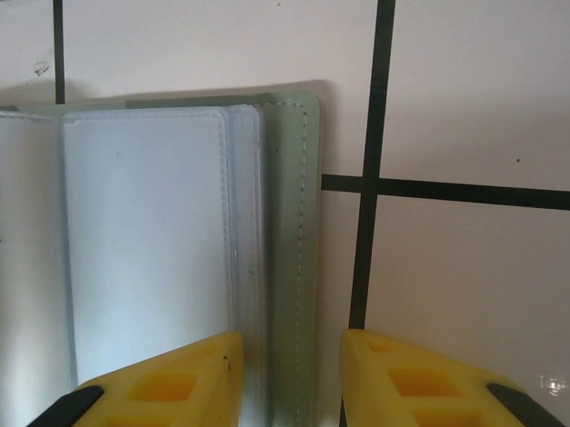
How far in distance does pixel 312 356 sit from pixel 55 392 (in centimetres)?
8.7

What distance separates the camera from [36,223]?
0.341 ft

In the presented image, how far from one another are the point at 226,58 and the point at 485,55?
6.1 centimetres

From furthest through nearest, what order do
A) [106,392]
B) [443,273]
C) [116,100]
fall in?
[116,100] → [443,273] → [106,392]

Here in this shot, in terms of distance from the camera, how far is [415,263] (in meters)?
0.084

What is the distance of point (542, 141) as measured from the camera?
7.3cm

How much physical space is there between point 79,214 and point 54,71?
4.8cm

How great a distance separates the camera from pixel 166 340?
102 millimetres

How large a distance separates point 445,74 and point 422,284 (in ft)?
0.156

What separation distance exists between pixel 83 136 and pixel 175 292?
52 millimetres

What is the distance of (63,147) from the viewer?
0.347ft

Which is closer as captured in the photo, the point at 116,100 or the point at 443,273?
the point at 443,273

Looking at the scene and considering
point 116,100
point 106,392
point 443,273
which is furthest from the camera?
point 116,100

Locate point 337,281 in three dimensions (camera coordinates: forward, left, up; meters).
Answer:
(0.091, -0.013, -0.017)

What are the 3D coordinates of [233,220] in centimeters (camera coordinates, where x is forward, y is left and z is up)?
(8.9, 1.3, -0.2)

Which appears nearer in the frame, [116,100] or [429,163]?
[429,163]

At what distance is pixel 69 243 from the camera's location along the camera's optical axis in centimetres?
11.0

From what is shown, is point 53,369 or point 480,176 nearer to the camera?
point 480,176

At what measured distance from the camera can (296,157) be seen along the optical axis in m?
0.086

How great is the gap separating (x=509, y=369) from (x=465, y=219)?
0.035m

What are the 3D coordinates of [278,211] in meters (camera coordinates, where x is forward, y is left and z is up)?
(0.087, 0.002, 0.001)

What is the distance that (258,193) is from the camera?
86 mm

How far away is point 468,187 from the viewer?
79 millimetres
